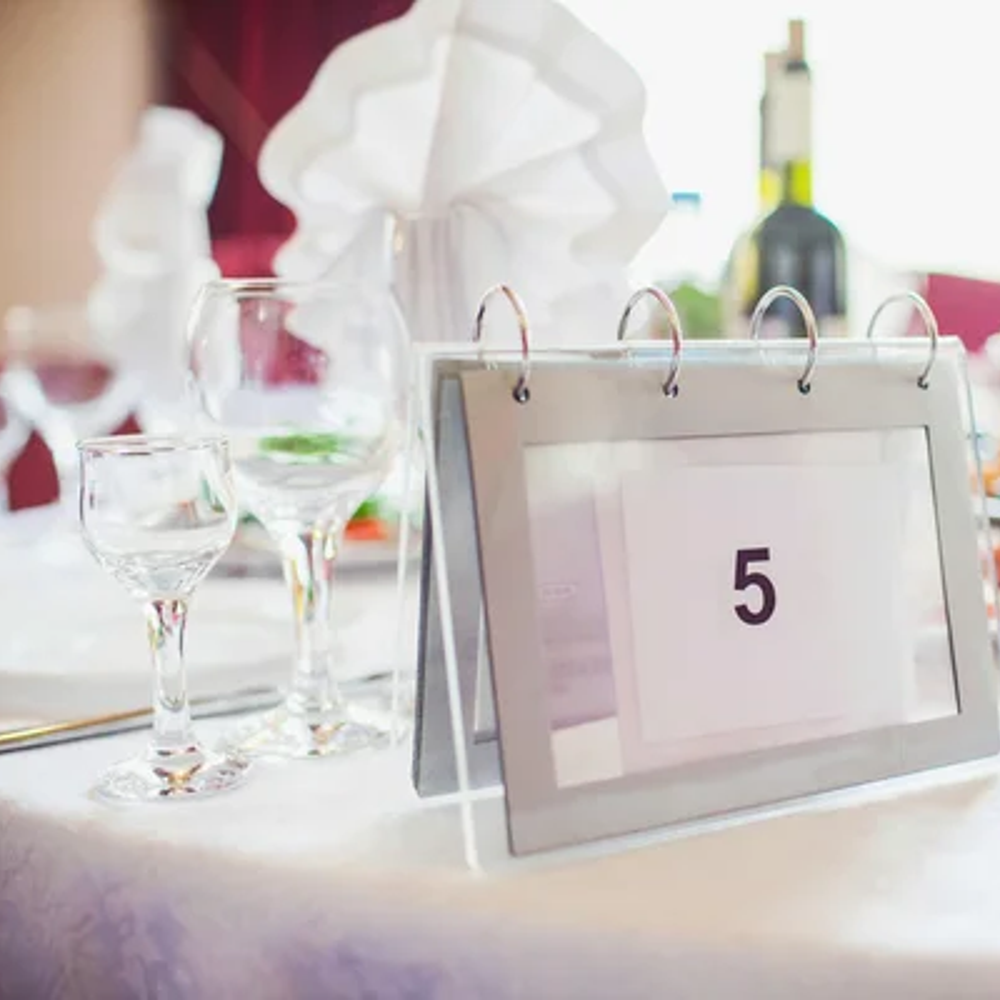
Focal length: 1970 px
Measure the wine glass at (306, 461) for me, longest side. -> 19.4 centimeters
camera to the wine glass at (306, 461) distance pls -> 80.4 centimeters
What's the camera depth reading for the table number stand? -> 72.6 centimeters
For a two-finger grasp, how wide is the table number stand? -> 19.7 centimeters
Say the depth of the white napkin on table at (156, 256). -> 129.2 centimeters
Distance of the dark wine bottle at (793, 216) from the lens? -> 130.4 centimeters
